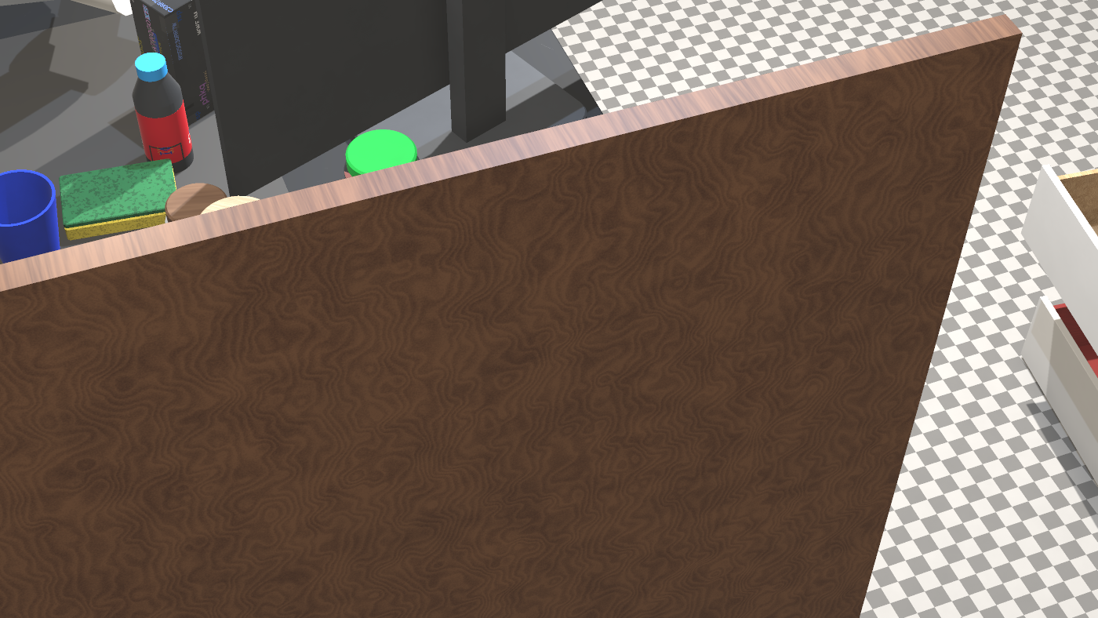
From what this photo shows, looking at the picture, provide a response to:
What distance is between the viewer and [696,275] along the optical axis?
1.096 meters

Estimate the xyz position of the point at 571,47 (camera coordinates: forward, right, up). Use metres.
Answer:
(3.391, 0.045, 0.528)

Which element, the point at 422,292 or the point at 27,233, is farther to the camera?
the point at 27,233

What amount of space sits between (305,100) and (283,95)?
3.1 cm

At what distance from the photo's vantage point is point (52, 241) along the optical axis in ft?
5.376

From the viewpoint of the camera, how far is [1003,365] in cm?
283.9

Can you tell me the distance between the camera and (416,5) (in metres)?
1.643

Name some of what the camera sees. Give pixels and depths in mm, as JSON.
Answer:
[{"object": "monitor", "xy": [371, 73], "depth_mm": 1656}, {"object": "bottle", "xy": [161, 113], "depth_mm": 1697}]

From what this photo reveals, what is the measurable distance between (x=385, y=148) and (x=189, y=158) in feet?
0.968

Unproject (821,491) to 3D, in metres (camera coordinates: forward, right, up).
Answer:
(1.355, 0.220, -0.147)

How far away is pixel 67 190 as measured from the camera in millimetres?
1705

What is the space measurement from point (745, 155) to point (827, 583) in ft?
1.867

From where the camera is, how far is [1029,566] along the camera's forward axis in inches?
101.13

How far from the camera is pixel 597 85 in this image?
3313mm

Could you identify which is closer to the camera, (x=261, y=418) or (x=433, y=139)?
(x=261, y=418)

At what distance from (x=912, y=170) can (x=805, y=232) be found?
0.080 metres

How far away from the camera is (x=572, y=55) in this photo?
3375 millimetres

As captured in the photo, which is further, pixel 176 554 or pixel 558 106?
pixel 558 106
